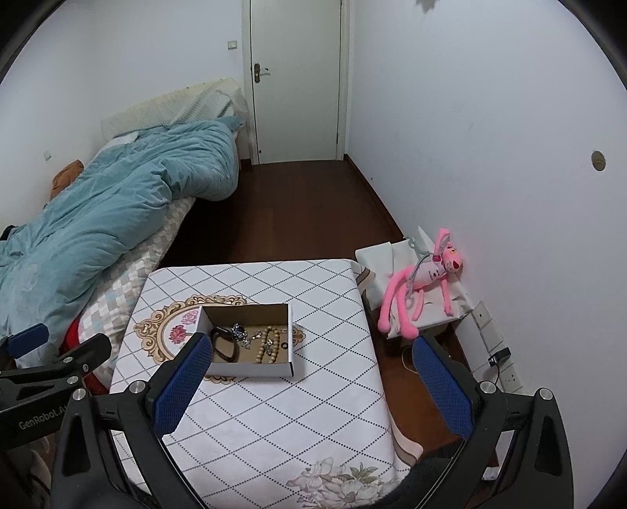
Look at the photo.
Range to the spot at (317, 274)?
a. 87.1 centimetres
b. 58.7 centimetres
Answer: b
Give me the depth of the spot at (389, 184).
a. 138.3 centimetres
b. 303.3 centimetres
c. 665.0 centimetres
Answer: a
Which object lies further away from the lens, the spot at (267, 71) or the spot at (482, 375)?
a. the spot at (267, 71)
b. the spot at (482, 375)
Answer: a
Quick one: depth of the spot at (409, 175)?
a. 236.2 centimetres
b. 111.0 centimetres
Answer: b
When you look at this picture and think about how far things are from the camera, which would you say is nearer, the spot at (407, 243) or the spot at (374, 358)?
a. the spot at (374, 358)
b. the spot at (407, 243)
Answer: a
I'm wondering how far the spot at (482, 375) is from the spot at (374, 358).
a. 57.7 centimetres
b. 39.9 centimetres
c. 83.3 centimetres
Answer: a
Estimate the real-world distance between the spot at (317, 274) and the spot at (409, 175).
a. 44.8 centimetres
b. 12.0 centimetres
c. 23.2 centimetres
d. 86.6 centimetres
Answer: d
